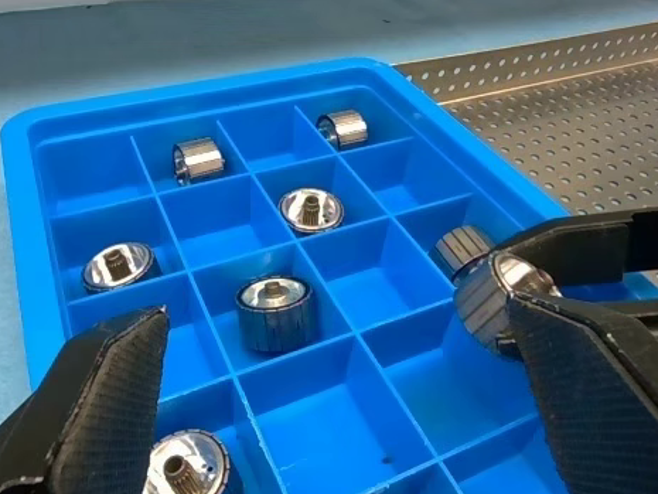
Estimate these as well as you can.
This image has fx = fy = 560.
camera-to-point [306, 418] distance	8.9 in
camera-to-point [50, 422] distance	2.5 in
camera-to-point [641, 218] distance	8.0 in
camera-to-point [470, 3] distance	24.8 in
